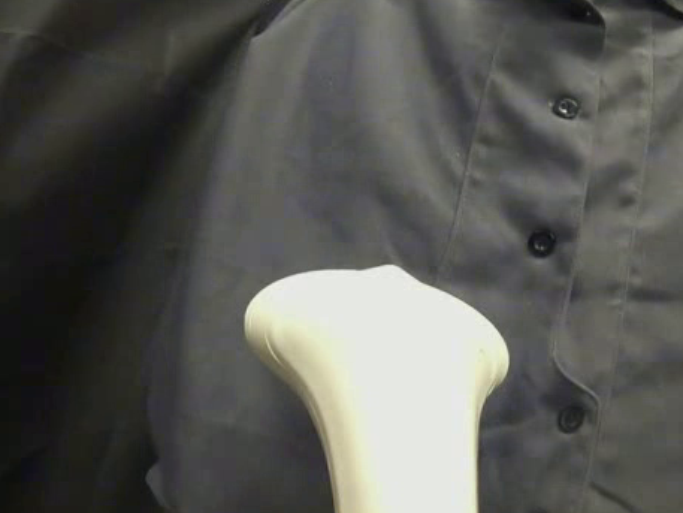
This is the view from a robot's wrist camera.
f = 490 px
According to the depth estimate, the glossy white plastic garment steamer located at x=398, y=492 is 10.1cm from the camera.
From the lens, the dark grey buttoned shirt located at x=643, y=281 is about 24.9cm away.
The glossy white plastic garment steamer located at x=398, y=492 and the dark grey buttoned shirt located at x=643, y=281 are 22.6cm apart.
